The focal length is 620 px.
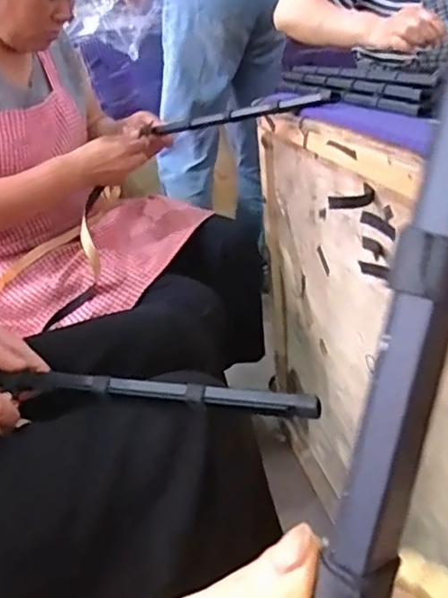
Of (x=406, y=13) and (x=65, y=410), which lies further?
(x=406, y=13)

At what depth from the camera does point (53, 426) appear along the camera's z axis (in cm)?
51.7

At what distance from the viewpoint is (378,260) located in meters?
0.678

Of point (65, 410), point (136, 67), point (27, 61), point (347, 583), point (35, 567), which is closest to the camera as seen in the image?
point (347, 583)

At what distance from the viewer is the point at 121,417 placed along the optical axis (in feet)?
1.653

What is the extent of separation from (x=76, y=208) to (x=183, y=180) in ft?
2.267

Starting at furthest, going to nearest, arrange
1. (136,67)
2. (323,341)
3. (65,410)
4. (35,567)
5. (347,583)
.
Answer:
(136,67)
(323,341)
(65,410)
(35,567)
(347,583)

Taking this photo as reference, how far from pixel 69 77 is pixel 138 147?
0.215 meters

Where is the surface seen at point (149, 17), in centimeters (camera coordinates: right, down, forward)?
(-20.3, -76.5, 163.4)

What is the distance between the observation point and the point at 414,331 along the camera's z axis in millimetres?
143

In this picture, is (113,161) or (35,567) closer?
(35,567)

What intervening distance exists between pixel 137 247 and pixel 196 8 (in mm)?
794

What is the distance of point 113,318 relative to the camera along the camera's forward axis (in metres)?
0.703

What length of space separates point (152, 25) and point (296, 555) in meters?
1.710

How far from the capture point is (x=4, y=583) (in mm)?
434

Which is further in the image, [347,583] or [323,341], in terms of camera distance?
[323,341]

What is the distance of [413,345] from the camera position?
0.470ft

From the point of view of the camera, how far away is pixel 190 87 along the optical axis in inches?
61.16

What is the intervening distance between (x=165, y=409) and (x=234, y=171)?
1.400 metres

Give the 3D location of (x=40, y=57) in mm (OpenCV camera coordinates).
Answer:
(-329, -432, 1076)

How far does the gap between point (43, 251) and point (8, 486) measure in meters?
0.576

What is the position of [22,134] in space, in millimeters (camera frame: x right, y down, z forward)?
(-320, -261, 963)

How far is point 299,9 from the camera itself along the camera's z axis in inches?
46.53
